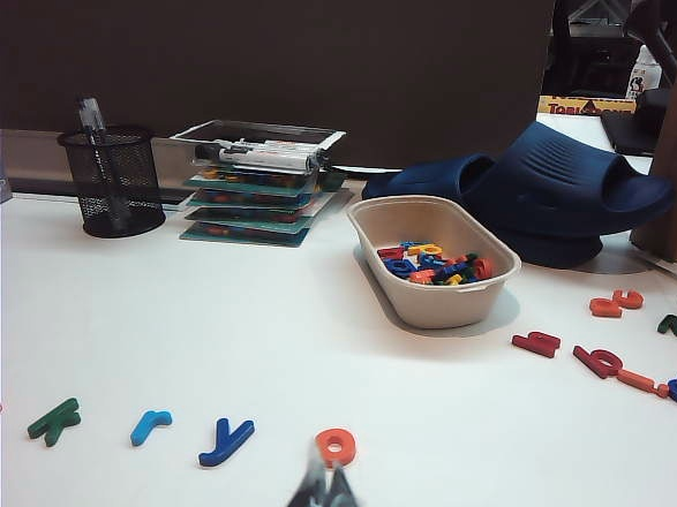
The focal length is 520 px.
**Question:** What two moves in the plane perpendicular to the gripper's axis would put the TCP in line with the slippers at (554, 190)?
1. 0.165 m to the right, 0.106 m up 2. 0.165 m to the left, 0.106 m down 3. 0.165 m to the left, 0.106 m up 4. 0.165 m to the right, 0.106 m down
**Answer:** 4.

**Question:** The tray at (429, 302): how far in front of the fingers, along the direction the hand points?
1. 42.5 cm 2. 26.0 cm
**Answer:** 2.

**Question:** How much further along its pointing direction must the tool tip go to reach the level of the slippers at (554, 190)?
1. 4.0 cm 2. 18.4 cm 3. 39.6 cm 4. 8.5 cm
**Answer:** 3.

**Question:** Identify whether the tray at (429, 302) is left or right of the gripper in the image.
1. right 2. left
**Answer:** 1.

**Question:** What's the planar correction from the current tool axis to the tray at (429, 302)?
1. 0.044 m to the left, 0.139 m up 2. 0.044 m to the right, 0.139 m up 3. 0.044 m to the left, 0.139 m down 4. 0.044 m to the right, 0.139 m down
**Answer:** 4.

